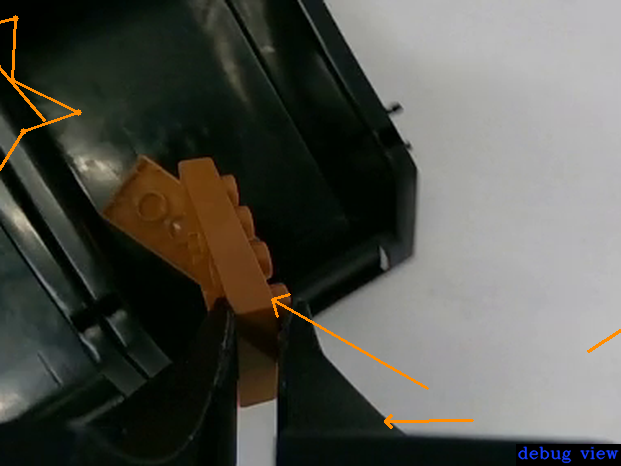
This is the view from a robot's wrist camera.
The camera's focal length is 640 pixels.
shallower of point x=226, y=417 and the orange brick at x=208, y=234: point x=226, y=417
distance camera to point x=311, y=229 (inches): 11.8
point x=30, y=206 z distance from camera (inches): 7.8
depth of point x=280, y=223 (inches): 11.7
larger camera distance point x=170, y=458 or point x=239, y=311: point x=239, y=311
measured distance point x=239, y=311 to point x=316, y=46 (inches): 4.9
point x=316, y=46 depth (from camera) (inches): 9.0
